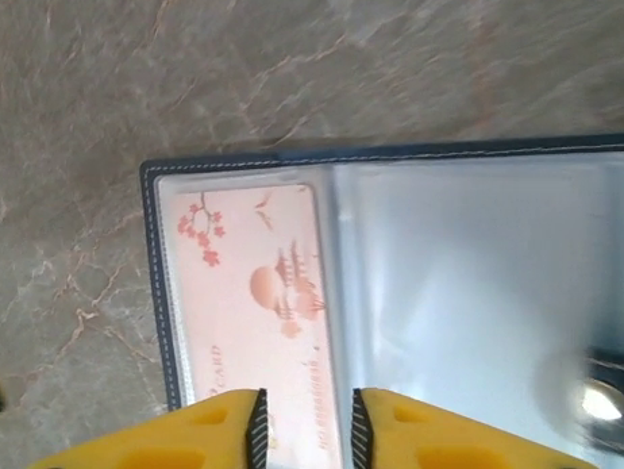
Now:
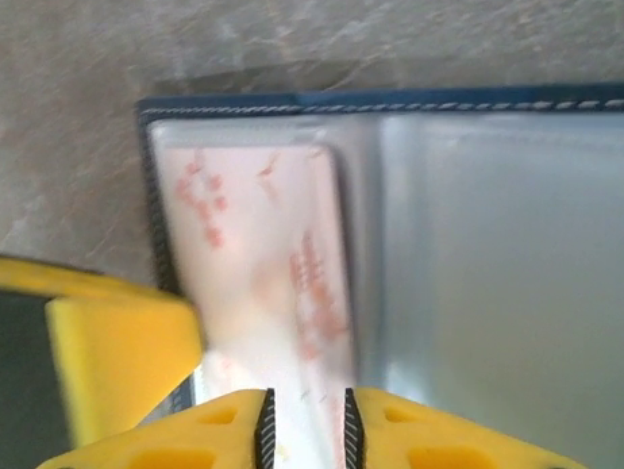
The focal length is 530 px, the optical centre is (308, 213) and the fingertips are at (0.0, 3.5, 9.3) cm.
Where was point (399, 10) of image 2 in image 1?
[319, 85]
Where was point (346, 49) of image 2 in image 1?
[288, 113]
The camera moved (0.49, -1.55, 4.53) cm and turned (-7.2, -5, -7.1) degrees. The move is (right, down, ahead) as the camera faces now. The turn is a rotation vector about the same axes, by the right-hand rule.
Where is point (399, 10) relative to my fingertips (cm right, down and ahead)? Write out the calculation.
In image 1: (319, 85)
Lens distortion: small
With the camera's turn undone = (319, 85) rotated by (7.2, 5, 7.1) degrees = (388, 16)
Shift in x = 388 - 399 = -11 px
Pixels from centre = 388 - 308 = 80 px
Depth = (focal length · move right - pixels from centre · move ahead) / shift = (530 · 0.49 - 80 · 4.53) / (-11) = (259.7 - 362.4) / (-11) = -102.7 / (-11) = 9.3 cm
Right of the camera = (x - centre x) · depth / focal length = (399 - 308) · 9.3 / 530 = 1.6 cm
Down from the camera = (y - centre y) · depth / focal length = (10 - 213) · 9.3 / 530 = -3.6 cm
Offset = (right, down, depth) - fingertips = (1.6, -3.6, 9.3) - (0.0, 3.5, 9.3) = (1.6, -7.1, 0.0) cm
Between the fingers? no
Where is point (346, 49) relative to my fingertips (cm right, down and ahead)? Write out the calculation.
In image 1: (288, 113)
Lens distortion: small
With the camera's turn undone = (288, 113) rotated by (7.2, 5, 7.1) degrees = (352, 43)
Shift in x = 352 - 346 = 6 px, too small to triangulate
Estimated depth ≈ 10.3 cm
Right of the camera = (x - centre x) · depth / focal length = (346 - 308) · 10.3 / 530 = 0.7 cm
Down from the camera = (y - centre y) · depth / focal length = (49 - 213) · 10.3 / 530 = -3.2 cm
Offset = (right, down, depth) - fingertips = (0.7, -3.2, 10.3) - (0.0, 3.5, 9.3) = (0.7, -6.7, 1.0) cm
Between the fingers? no
